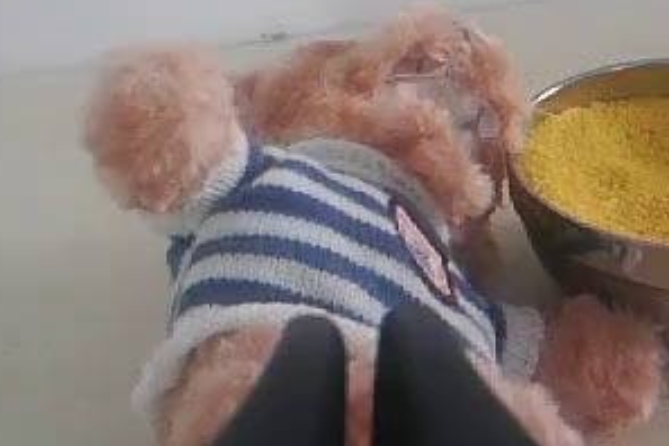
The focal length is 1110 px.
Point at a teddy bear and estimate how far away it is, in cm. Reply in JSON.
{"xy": [329, 183], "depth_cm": 33.7}
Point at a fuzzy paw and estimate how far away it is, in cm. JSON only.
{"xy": [600, 366], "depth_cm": 36.8}
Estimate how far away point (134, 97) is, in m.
0.312
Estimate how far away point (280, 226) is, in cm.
31.4
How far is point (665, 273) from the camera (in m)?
0.362
